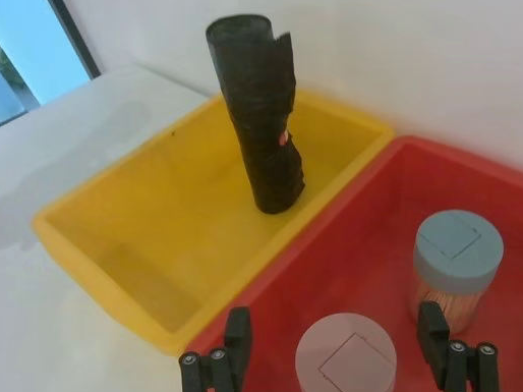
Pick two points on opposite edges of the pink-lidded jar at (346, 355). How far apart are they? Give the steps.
Physical span ≈ 5.3 cm
Opposite edges: (295, 356), (396, 355)
Apparent span = √((396 − 295)² + (356 − 355)²) = 101 px
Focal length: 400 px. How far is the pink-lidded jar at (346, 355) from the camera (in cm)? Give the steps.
Depth = focal length × physical span / apparent span = 400 × 5.3 / 101 = 21.0 cm
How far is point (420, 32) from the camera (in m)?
0.318
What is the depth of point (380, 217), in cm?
36.7
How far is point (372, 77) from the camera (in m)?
0.377
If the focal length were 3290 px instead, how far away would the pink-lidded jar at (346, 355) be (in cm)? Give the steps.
Depth = focal length × physical span / apparent span = 3290 × 5.3 / 101 = 172.6 cm
